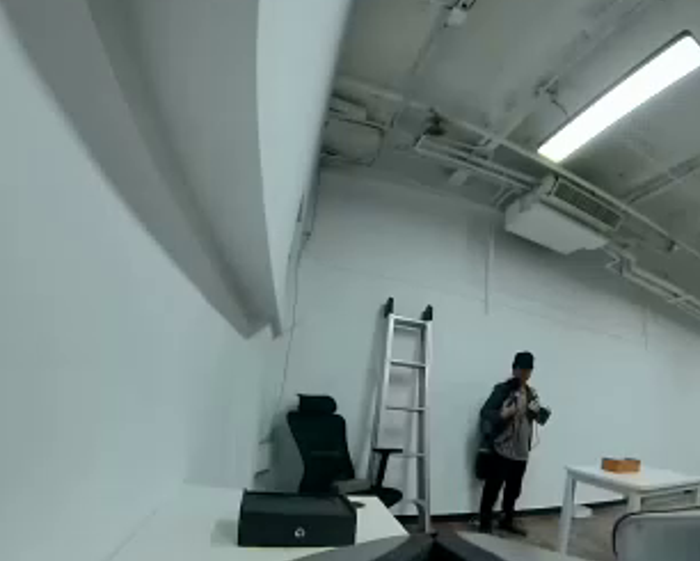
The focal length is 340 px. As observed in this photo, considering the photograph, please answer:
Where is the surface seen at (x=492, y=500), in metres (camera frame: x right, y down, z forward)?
(1.193, 1.890, 2.396)

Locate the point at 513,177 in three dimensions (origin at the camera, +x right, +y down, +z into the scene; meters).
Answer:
(1.463, -1.019, 3.011)

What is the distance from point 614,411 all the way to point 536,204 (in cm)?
258.7

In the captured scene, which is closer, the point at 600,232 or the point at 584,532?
the point at 584,532

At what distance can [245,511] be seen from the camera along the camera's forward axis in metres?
0.61

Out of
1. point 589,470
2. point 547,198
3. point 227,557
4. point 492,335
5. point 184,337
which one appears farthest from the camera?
point 492,335

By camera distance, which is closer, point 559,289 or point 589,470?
point 589,470

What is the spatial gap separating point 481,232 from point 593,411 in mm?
2369

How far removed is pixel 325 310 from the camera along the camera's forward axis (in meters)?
2.92

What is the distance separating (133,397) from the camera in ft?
2.03

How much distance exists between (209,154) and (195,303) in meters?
0.48

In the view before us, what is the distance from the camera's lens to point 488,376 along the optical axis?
2.94m

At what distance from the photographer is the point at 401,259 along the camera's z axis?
318.9 centimetres

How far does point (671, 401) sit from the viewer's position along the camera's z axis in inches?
126.52

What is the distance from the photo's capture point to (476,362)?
9.750ft

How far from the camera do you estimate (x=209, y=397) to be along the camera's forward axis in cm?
125.7

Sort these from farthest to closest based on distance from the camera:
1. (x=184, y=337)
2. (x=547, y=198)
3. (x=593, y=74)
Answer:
(x=547, y=198) > (x=593, y=74) > (x=184, y=337)

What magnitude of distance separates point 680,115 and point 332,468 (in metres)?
3.92

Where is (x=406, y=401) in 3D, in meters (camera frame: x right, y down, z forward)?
(0.454, 1.019, 2.761)

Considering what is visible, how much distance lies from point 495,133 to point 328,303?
1861mm

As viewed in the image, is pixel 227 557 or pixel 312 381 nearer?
pixel 227 557

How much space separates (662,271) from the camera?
131.64 inches

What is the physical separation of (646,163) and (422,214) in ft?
7.32
